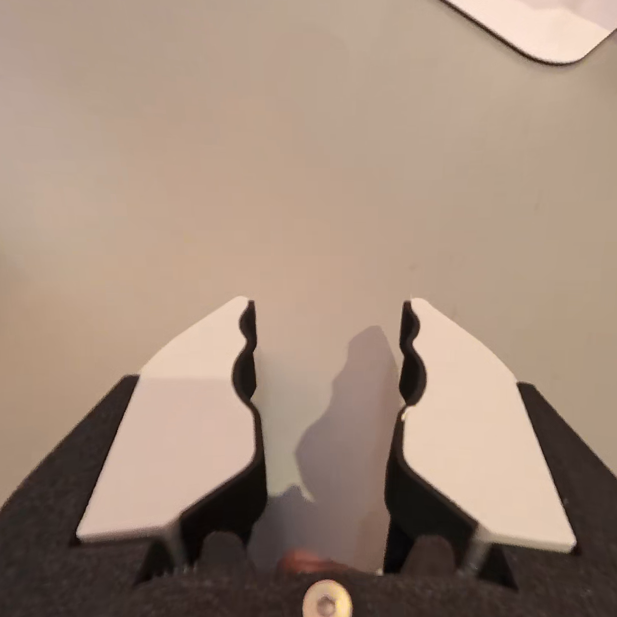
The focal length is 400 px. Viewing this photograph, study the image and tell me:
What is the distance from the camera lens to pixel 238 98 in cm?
22.3

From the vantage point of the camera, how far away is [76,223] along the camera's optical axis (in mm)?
186

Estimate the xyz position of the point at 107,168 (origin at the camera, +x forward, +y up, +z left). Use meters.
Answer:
(0.200, 0.065, 0.094)

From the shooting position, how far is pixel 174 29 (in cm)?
24.2

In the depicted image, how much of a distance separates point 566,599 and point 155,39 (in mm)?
291

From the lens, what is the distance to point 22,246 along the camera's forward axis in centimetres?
18.0

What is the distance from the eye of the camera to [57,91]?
0.218 m

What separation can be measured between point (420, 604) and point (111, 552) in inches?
1.73

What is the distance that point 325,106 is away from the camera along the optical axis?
224 mm

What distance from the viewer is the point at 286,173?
204 millimetres

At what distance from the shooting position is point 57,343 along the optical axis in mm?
163

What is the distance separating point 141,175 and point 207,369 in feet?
0.462

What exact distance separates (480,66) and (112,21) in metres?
0.214

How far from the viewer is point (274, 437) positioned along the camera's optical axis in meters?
0.152

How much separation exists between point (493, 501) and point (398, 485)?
1.6 centimetres

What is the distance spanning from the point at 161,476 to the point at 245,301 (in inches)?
2.47

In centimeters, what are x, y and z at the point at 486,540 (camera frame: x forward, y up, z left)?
(5.8, -3.6, -2.7)

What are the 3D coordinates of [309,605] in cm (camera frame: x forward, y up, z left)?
(4.8, -3.8, 0.0)
